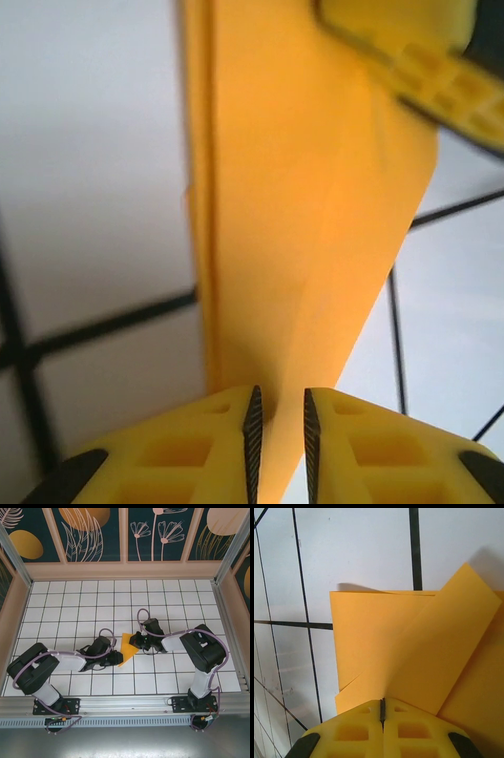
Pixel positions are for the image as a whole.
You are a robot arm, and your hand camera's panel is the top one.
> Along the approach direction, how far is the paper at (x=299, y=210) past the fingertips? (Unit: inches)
Approx. 1.1 inches.
